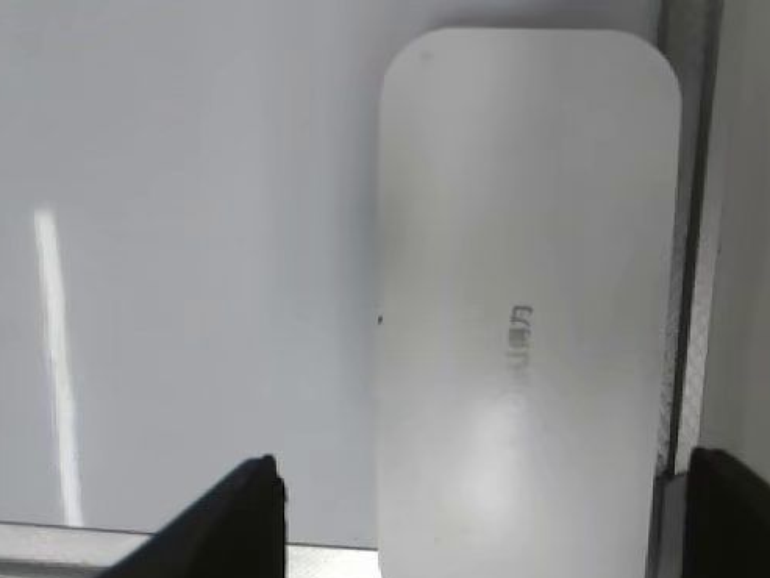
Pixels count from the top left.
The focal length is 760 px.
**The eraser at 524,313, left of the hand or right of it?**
right

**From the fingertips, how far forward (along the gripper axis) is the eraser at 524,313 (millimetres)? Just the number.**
59

